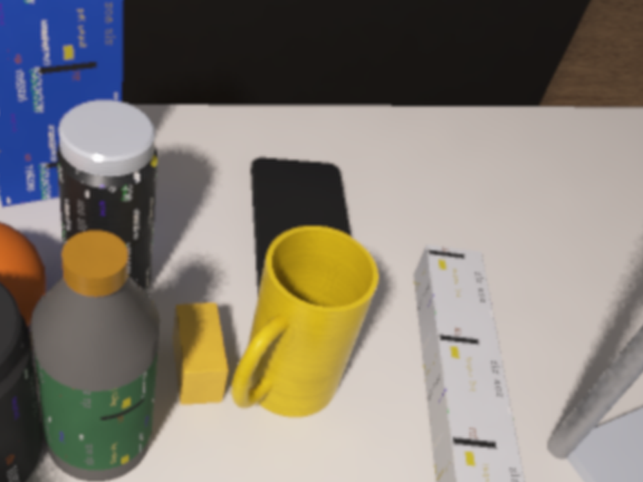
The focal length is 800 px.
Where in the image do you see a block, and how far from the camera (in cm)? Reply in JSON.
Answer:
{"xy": [200, 354], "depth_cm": 49.3}

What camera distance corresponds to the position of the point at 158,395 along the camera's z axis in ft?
1.67

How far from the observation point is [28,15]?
49.9cm

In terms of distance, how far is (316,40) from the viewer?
3.502 ft

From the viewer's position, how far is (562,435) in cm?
52.6

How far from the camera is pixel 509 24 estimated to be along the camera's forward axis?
1.13m

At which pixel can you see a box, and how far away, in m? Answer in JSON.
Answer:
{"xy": [466, 390], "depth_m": 0.518}

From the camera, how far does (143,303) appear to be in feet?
1.30

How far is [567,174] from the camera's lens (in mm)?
762

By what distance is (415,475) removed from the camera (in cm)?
50.7

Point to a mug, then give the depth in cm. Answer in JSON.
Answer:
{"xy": [303, 328], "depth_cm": 45.3}
